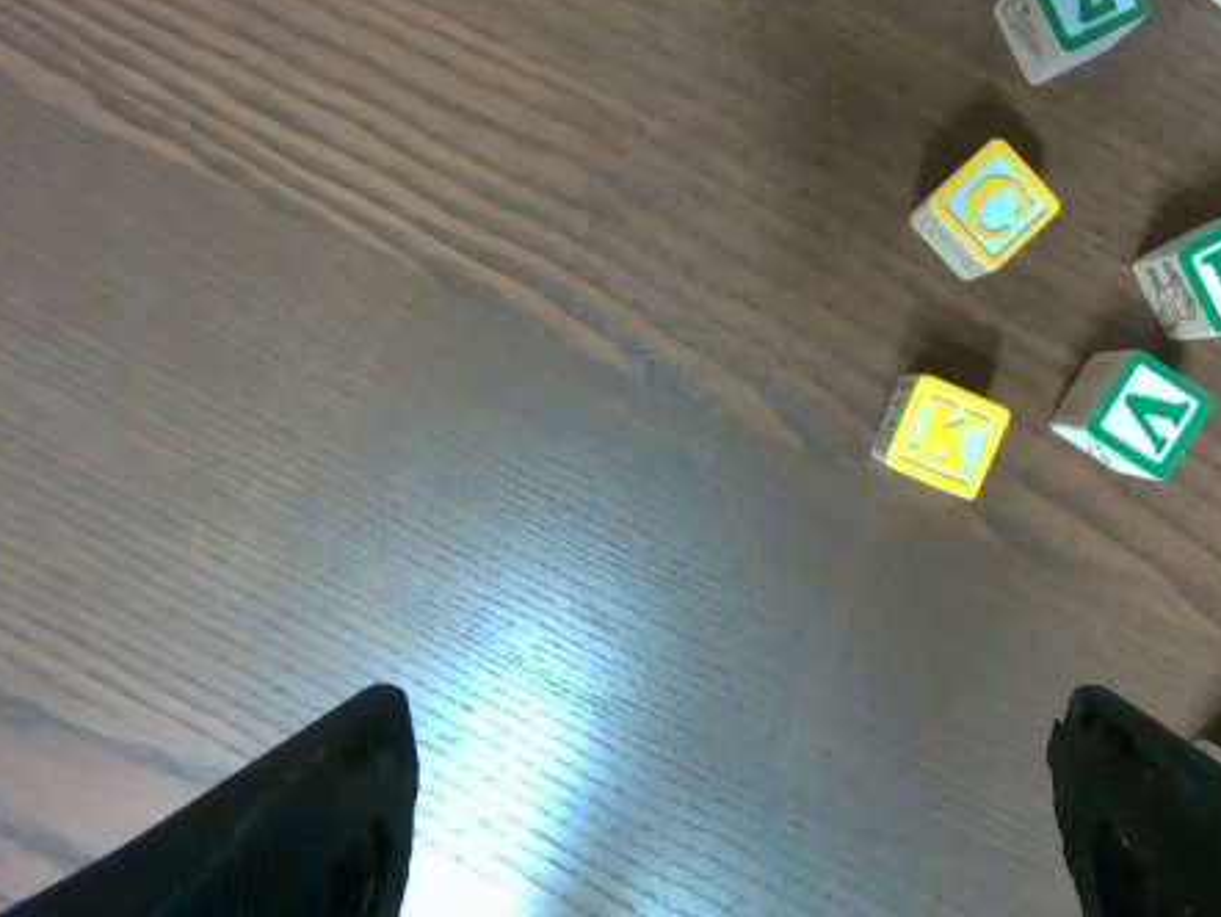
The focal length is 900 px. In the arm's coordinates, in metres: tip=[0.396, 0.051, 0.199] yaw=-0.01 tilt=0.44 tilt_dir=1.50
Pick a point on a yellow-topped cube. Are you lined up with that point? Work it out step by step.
Yellow-topped cube: pixel (946, 423)
Spot straight below the gripper: (706, 511)
Gap right in the image ≈ 0.072 m
Gap up in the image ≈ 0.031 m
Image right, in the arm's axes = (cos(yaw), sin(yaw)) = (cos(-0.01), sin(-0.01)) = (1.000, -0.010)
Image up, in the arm's axes = (-sin(yaw), cos(yaw)) = (0.010, 1.000)
Move = gap right * image right + gap up * image up = 0.072 * (1.000, -0.010) + 0.031 * (0.010, 1.000) = (0.072, 0.030) m
Target = tip + move = (0.396, 0.051) + (0.072, 0.030) = (0.468, 0.081) m
Length of the move = sqrt(0.072^2 + 0.030^2) = 0.078 m
Lined up (within 0.02 m)? 0.078 >= 0.02, so no
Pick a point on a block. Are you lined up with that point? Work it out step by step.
Block: pixel (993, 208)
Spot straight below the gripper: (706, 511)
Gap right in the image ≈ 0.085 m
Gap up in the image ≈ 0.096 m
Image right, in the arm's axes = (cos(yaw), sin(yaw)) = (cos(-0.01), sin(-0.01)) = (1.000, -0.010)
Image up, in the arm's axes = (-sin(yaw), cos(yaw)) = (0.010, 1.000)
Move = gap right * image right + gap up * image up = 0.085 * (1.000, -0.010) + 0.096 * (0.010, 1.000) = (0.086, 0.095) m
Target = tip + move = (0.396, 0.051) + (0.086, 0.095) = (0.482, 0.146) m
Length of the move = sqrt(0.086^2 + 0.095^2) = 0.128 m
Lined up (within 0.02 m)? 0.128 >= 0.02, so no
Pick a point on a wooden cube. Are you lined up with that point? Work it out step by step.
Wooden cube: pixel (1214, 280)
Spot straight below the gripper: (706, 511)
Gap right in the image ≈ 0.152 m
Gap up in the image ≈ 0.075 m
Image right, in the arm's axes = (cos(yaw), sin(yaw)) = (cos(-0.01), sin(-0.01)) = (1.000, -0.010)
Image up, in the arm's axes = (-sin(yaw), cos(yaw)) = (0.010, 1.000)
Move = gap right * image right + gap up * image up = 0.152 * (1.000, -0.010) + 0.075 * (0.010, 1.000) = (0.153, 0.073) m
Target = tip + move = (0.396, 0.051) + (0.153, 0.073) = (0.549, 0.124) m
Length of the move = sqrt(0.153^2 + 0.073^2) = 0.170 m
Lined up (within 0.02 m)? 0.170 >= 0.02, so no
